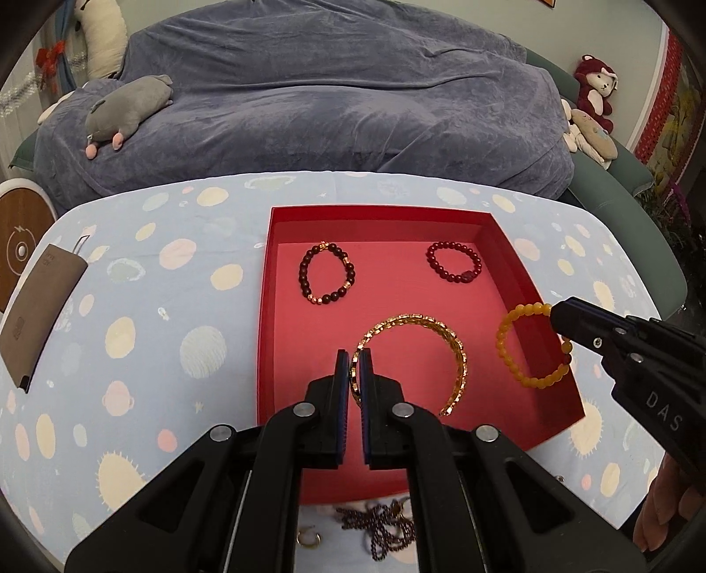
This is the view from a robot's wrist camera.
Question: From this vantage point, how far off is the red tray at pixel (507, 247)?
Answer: 10.0 inches

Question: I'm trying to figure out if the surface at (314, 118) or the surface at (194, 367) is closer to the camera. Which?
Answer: The surface at (194, 367)

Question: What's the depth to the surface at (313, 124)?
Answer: 26.3 inches

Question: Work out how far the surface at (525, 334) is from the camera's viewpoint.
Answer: 8.9 inches

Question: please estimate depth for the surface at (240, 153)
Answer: 26.1 inches

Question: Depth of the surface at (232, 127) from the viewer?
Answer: 24.9 inches

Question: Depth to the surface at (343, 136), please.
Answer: 27.4 inches

